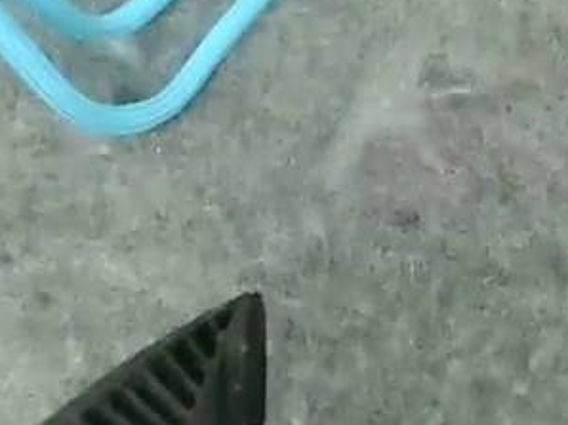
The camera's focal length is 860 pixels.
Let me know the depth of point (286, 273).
The depth is 15.9cm.
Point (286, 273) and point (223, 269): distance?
Approximately 1.2cm.
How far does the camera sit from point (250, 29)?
It's about 16.8cm away.
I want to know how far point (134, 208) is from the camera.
15.6cm from the camera.
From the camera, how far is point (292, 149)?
Roughly 16.4cm from the viewpoint.
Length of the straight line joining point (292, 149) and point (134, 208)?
approx 3.2cm
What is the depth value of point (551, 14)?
I'd estimate 18.2cm.
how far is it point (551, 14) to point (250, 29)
6.6cm
